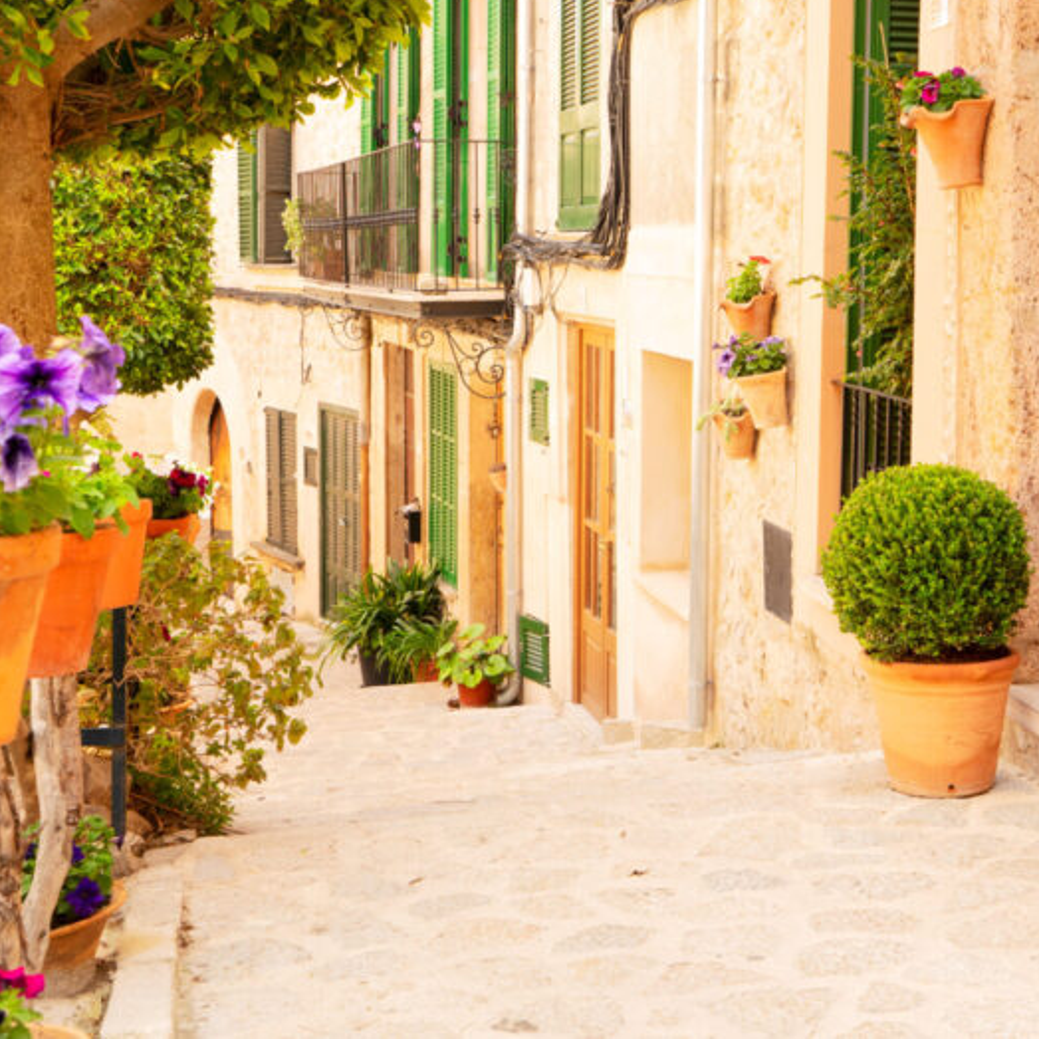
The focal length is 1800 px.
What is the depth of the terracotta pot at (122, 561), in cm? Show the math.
Endpoints: (140, 499), (116, 609)
True span ~ 24.4 cm
Span in pixels = sqrt((140 - 116)**2 + (609 - 499)**2) = 113 px
Distance from the camera = focal length * true span / span in pixels = 1800 * 24.4 / 113 = 388.7 cm
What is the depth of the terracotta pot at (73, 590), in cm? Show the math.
Endpoints: (102, 524), (61, 676)
True span ~ 28.3 cm
Span in pixels = sqrt((102 - 61)**2 + (676 - 524)**2) = 157 px
Distance from the camera = focal length * true span / span in pixels = 1800 * 28.3 / 157 = 324.5 cm
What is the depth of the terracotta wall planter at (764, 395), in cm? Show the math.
Endpoints: (761, 373), (761, 430)
True span ~ 23.8 cm
Span in pixels = 430 - 373 = 57 px
Distance from the camera = focal length * true span / span in pixels = 1800 * 23.8 / 57 = 751.6 cm
